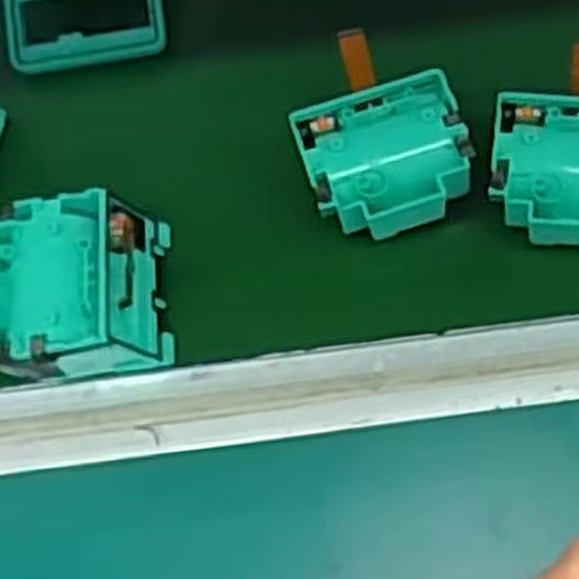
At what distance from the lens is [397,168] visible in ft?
1.477

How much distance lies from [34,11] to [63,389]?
0.695 feet

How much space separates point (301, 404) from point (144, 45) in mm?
216

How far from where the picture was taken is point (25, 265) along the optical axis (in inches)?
18.33

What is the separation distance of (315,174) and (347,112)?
0.116 ft

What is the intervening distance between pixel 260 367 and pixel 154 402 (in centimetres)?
4.7

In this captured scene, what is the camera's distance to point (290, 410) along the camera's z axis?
17.64 inches

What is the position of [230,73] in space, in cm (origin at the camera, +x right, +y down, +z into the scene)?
(-3.1, -11.5, 55.0)

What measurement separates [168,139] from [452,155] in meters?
0.155

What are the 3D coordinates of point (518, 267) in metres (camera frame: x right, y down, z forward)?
(0.108, -0.010, 0.478)

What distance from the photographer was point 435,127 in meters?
0.453

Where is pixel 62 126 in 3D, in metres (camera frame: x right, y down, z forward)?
(-0.115, -0.084, 0.543)

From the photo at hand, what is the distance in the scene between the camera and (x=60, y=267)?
1.506 ft

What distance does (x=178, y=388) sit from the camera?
0.461 meters

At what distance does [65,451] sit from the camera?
455 mm

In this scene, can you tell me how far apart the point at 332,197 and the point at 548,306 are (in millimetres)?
120

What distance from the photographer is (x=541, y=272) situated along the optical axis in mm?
475

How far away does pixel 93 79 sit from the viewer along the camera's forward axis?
0.561 metres
